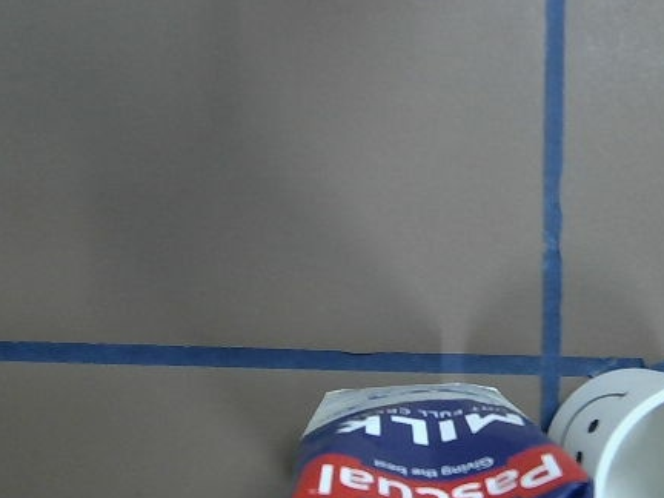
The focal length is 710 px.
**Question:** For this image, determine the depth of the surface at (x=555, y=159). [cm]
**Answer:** ~35.5 centimetres

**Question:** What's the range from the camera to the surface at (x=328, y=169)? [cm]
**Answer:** ~35.7 centimetres

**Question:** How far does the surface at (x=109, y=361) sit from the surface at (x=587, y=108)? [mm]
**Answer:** ~267 millimetres

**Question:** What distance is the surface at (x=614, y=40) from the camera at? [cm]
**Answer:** ~35.9 centimetres

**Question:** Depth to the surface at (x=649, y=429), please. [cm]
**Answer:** ~33.4 centimetres

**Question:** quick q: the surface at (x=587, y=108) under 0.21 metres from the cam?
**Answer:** no

